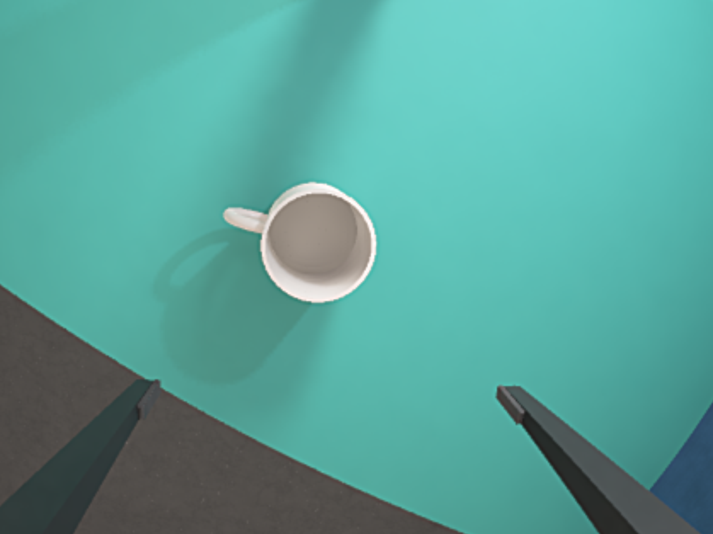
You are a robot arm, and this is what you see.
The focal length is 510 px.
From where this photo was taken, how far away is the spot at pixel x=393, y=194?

The depth is 483 millimeters.

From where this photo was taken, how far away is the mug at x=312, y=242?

The depth is 478 millimeters.

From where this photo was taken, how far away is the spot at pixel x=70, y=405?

The depth is 1315 millimeters.

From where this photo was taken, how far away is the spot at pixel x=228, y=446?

The depth is 1407 millimeters.

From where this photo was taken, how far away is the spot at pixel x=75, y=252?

The depth is 451 millimeters.

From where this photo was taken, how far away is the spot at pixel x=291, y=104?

The depth is 452 millimeters.

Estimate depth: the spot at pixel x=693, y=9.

I'd estimate 485 millimeters.

